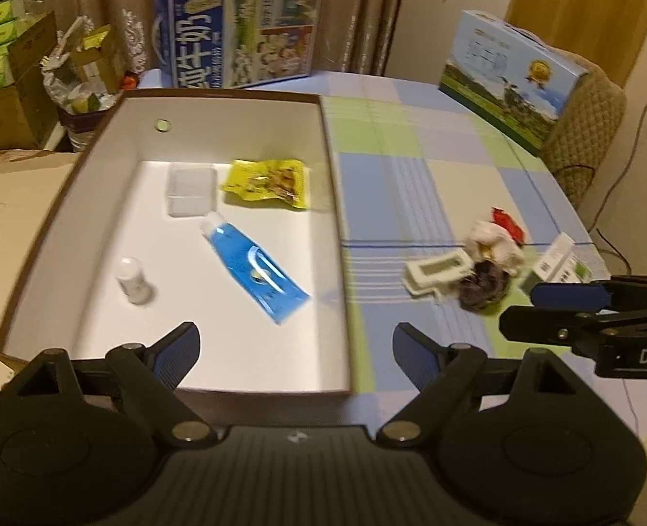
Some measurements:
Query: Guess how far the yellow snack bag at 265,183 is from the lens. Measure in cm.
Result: 42.8 centimetres
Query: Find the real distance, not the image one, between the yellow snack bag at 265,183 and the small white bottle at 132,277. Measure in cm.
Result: 20.4 centimetres
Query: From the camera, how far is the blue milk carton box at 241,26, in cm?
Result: 47.6 centimetres
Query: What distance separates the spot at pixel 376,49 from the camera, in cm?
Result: 137.6 centimetres
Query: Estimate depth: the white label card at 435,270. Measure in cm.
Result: 38.4 centimetres
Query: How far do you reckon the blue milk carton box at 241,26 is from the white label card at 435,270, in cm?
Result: 47.1 centimetres
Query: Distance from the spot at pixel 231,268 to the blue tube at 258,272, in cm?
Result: 2.7 centimetres
